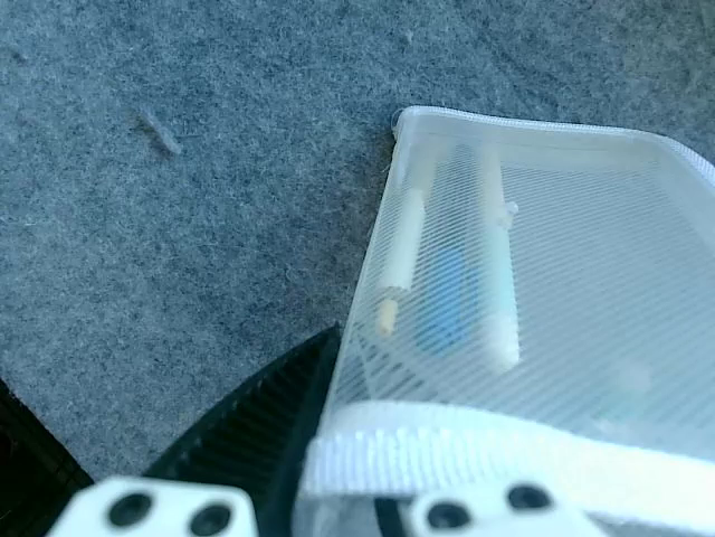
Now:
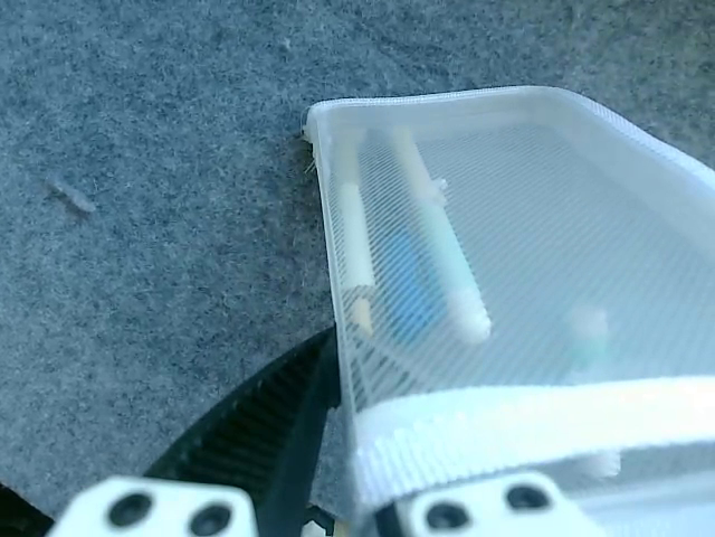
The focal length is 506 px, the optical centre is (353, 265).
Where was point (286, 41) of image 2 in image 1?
[409, 34]
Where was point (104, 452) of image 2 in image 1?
[131, 393]
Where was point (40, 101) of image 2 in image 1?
[149, 30]
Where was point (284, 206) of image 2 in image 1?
[367, 195]
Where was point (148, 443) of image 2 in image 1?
[177, 394]
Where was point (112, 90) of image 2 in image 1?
[224, 37]
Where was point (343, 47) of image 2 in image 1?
[463, 53]
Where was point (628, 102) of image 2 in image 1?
out of view
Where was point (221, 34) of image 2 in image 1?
[347, 9]
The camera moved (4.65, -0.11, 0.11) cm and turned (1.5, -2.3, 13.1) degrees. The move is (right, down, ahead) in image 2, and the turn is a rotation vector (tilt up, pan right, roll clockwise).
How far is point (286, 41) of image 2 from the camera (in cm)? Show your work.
Match in image 1: (409, 34)
Lens distortion: small
With the camera's turn undone = (409, 34) rotated by (-1.5, 2.3, -13.1) degrees = (377, 40)
Parallax in x = 377 − 286 = 91 px
Pixels from centre = 377 − 353 = 24 px
Depth = (focal length × move right − pixels from centre × move ahead) ÷ parallax = (506 × 4.65 − 24 × 0.11) ÷ 91 = (2352.9 − 2.64) ÷ 91 = 2350.26 ÷ 91 = 25.8 cm
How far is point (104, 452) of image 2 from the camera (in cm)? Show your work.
Match in image 1: (131, 393)
Lens distortion: small
With the camera's turn undone = (131, 393) rotated by (-1.5, 2.3, -13.1) degrees = (189, 450)
Parallax in x = 189 − 104 = 85 px
Pixels from centre = 189 − 353 = -164 px
Depth = (focal length × move right − pixels from centre × move ahead) ÷ parallax = (506 × 4.65 − (-164) × 0.11) ÷ 85 = (2352.9 − (-18.04)) ÷ 85 = 2370.94 ÷ 85 = 27.9 cm
